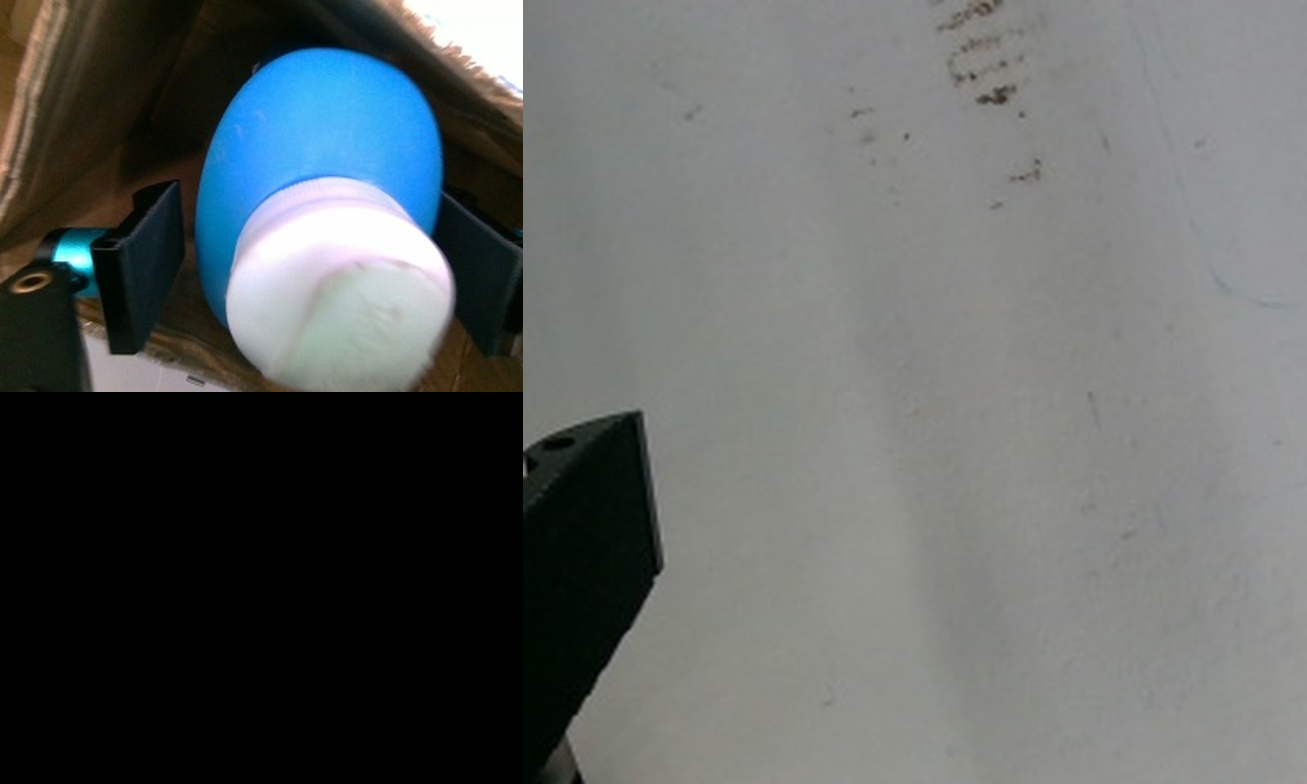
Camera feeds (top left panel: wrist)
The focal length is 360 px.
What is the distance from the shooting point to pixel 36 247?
0.08m

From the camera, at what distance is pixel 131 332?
0.234 ft

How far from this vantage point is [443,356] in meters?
0.13

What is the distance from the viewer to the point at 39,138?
3.25 inches

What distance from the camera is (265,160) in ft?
0.24

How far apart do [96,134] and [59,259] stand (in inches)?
2.83

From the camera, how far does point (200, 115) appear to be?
230mm

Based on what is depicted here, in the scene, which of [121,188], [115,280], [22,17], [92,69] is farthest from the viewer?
[22,17]

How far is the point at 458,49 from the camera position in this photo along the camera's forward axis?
63 millimetres

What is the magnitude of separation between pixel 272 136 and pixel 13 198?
0.06 metres

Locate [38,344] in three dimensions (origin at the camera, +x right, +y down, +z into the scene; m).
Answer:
(-0.033, 0.022, 0.052)

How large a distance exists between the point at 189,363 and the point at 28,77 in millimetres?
68

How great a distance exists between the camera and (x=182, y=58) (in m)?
0.22

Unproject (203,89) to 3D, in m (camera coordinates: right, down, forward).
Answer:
(-0.036, -0.068, 0.224)

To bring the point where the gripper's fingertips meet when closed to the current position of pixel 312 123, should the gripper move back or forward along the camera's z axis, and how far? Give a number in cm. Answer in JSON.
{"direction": "back", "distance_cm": 4.1}

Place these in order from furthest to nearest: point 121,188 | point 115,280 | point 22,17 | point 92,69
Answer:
point 22,17 > point 121,188 > point 92,69 > point 115,280

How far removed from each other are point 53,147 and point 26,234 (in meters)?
0.02

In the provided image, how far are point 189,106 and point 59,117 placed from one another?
0.14m

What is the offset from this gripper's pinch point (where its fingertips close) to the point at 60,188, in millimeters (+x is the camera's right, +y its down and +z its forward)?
(-79, -10, 7)

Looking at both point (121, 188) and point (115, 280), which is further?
point (121, 188)

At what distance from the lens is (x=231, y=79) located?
0.726 feet

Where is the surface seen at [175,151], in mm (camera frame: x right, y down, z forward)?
(-50, -27, 211)

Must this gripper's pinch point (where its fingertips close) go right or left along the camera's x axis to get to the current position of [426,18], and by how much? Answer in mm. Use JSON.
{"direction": "right", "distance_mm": 17}

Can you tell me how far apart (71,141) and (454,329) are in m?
0.15

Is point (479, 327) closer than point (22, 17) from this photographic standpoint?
Yes

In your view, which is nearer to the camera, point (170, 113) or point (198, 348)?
point (198, 348)

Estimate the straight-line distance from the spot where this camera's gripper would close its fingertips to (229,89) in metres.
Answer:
0.14
